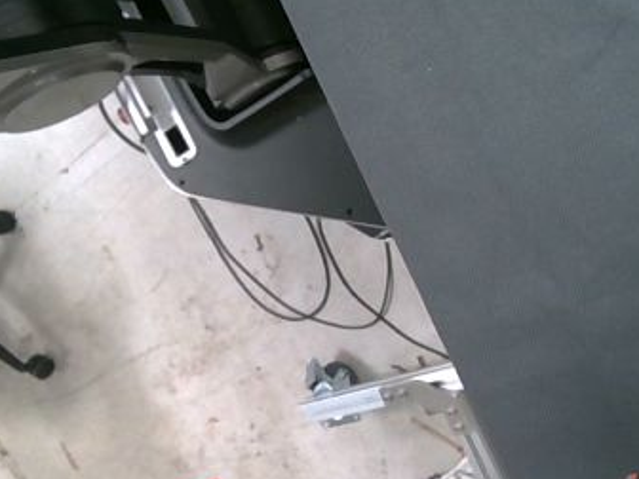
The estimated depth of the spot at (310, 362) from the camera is 151.4 cm.
